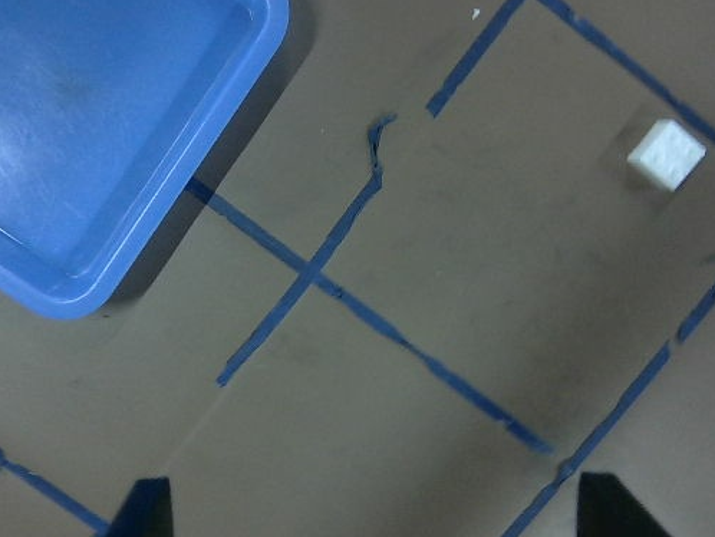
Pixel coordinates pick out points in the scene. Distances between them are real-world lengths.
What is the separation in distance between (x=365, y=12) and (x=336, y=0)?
2.0 cm

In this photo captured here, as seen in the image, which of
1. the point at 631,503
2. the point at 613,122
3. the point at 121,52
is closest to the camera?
the point at 631,503

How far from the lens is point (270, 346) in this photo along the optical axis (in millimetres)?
466

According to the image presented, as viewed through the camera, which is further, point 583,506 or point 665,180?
point 665,180

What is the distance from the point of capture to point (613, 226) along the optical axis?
0.469 m

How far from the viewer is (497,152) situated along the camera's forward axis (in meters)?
0.455

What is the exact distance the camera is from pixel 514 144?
1.493ft

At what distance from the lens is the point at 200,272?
0.454 metres

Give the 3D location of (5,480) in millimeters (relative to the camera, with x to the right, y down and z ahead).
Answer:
(-252, 152, 469)

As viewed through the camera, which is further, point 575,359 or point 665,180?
point 575,359

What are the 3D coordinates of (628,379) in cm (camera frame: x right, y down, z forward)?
(19.2, 7.9, 48.9)

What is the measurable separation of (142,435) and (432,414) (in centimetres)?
20.7

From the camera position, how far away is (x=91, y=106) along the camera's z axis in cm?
43.0

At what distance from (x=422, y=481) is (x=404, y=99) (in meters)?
0.271

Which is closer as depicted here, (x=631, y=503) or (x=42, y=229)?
(x=631, y=503)

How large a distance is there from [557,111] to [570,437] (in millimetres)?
231

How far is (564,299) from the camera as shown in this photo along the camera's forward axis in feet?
1.560

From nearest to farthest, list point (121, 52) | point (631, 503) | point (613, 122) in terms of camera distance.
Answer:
point (631, 503) < point (121, 52) < point (613, 122)

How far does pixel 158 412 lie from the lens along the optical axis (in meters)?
0.469

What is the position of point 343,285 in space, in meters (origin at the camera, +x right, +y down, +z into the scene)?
(-0.010, 0.011, 0.463)

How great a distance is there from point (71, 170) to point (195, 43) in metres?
0.119

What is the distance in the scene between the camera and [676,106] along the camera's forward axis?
459 mm

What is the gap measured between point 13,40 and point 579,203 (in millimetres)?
392
